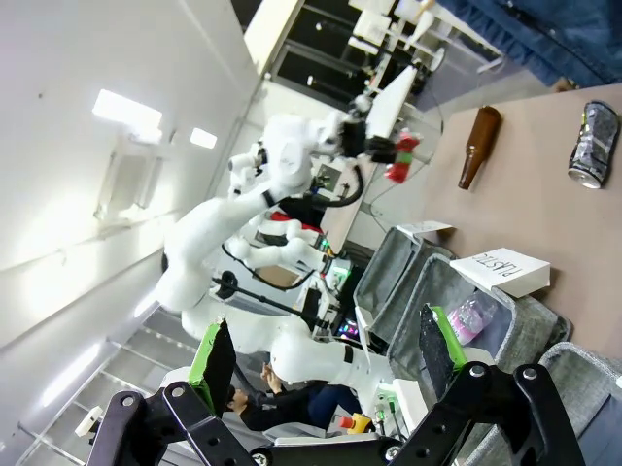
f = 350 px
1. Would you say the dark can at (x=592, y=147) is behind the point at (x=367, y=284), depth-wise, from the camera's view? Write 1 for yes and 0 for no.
0
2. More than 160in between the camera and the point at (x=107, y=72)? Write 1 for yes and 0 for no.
0
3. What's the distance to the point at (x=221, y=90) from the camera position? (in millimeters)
Around 4270mm
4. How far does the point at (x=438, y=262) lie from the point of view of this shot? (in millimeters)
Around 587mm
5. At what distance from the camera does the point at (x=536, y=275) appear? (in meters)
Around 0.385m
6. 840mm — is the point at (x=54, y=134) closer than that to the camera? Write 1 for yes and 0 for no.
0
